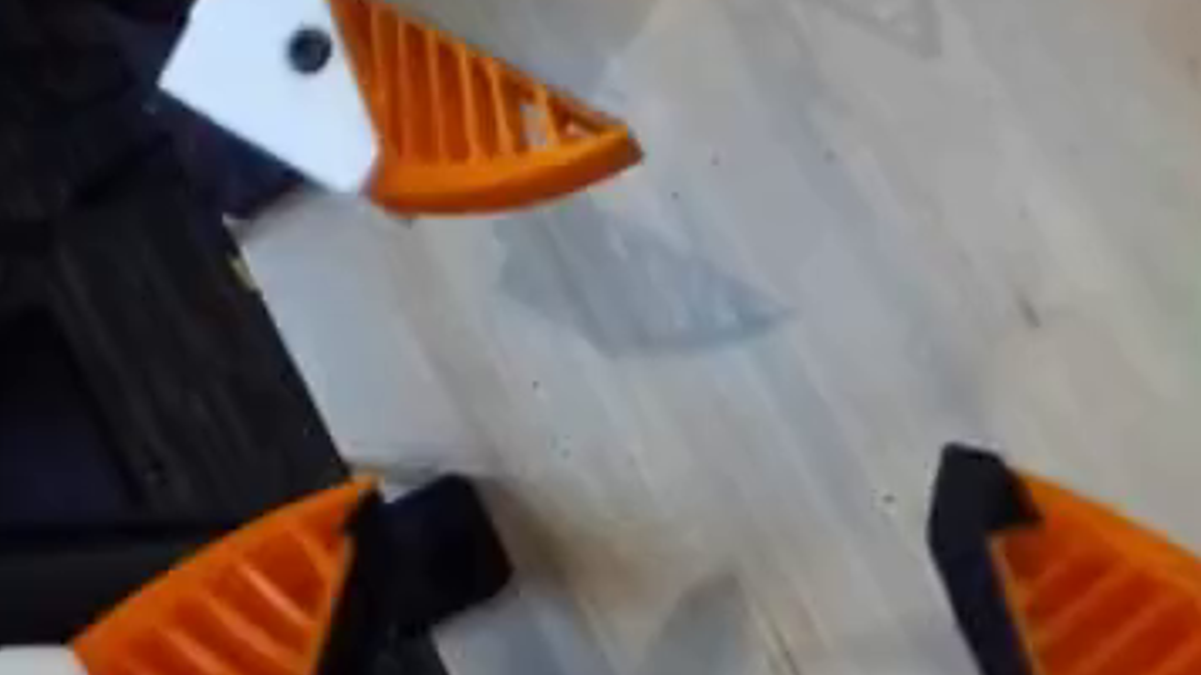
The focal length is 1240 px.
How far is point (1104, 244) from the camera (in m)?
0.41
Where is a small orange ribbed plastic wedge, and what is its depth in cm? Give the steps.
Position in the image: (497, 146)
Edge pixels: (411, 213), (490, 60)
Size in pixels = √((490 - 411)² + (213 - 60)²) = 172 px
Real size ≈ 3.9 cm
Depth = focal length · real size / size in pixels = 1240 · 3.9 / 172 = 28.1 cm
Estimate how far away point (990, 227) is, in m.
0.42
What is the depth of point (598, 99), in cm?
45.5
